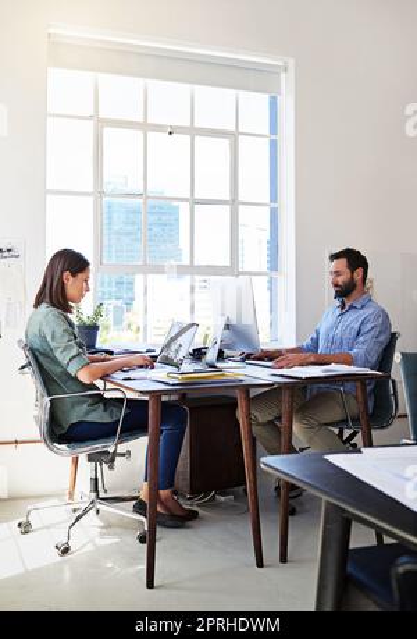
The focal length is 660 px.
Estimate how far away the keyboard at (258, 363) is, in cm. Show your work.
Edges: (244, 361), (273, 365)
Real span ≈ 15.9 cm
Span in pixels = √((273 - 244)² + (365 - 361)²) = 29 px
Distance = focal length · real span / span in pixels = 660 · 15.9 / 29 = 361.9 cm
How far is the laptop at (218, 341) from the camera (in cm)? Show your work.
Edges: (227, 316), (208, 366)
Real span ≈ 28.4 cm
Span in pixels = √((227 - 208)² + (366 - 316)²) = 53 px
Distance = focal length · real span / span in pixels = 660 · 28.4 / 53 = 353.7 cm
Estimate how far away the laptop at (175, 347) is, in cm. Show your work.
Edges: (188, 322), (169, 365)
Real span ≈ 24.1 cm
Span in pixels = √((188 - 169)² + (365 - 322)²) = 47 px
Distance = focal length · real span / span in pixels = 660 · 24.1 / 47 = 338.4 cm
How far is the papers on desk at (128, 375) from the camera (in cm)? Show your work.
Edges: (108, 378), (149, 373)
Real span ≈ 19.7 cm
Span in pixels = √((149 - 108)² + (378 - 373)²) = 41 px
Distance = focal length · real span / span in pixels = 660 · 19.7 / 41 = 317.1 cm
